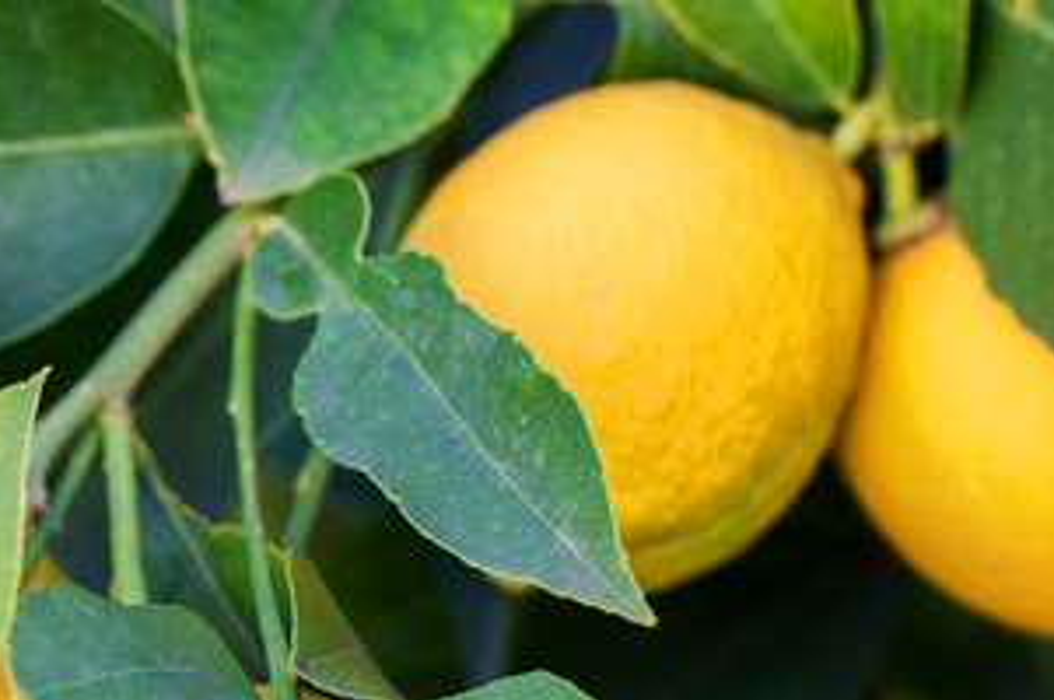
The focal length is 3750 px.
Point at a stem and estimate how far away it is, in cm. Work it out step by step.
Position in the image: (145, 334)
Edges: (29, 481), (260, 204)
Span in the image = √((260 - 29)² + (481 - 204)²) = 361 px
Actual span ≈ 5.1 cm
Depth = focal length · actual span / span in the image = 3750 · 5.1 / 361 = 53.0 cm
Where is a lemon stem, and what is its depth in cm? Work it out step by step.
Position in the image: (124, 505)
Edges: (117, 400), (131, 603)
Span in the image = √((131 - 117)² + (603 - 400)²) = 203 px
Actual span ≈ 2.7 cm
Depth = focal length · actual span / span in the image = 3750 · 2.7 / 203 = 49.9 cm
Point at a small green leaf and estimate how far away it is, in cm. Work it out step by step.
Position in the image: (442, 407)
Edges: (278, 225), (639, 621)
Span in the image = √((639 - 278)² + (621 - 225)²) = 536 px
Actual span ≈ 7.0 cm
Depth = focal length · actual span / span in the image = 3750 · 7.0 / 536 = 49.0 cm
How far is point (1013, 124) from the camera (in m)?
0.529
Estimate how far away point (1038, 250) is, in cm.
51.6
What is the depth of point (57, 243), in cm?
56.2
